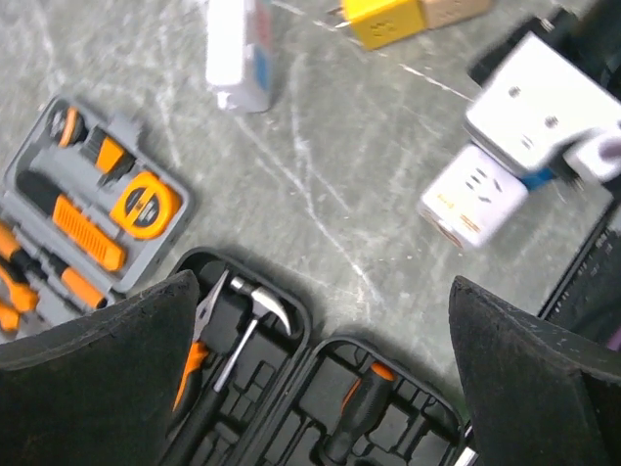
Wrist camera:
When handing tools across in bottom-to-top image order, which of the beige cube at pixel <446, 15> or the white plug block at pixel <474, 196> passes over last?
The beige cube
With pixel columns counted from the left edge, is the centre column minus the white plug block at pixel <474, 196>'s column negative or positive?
Negative
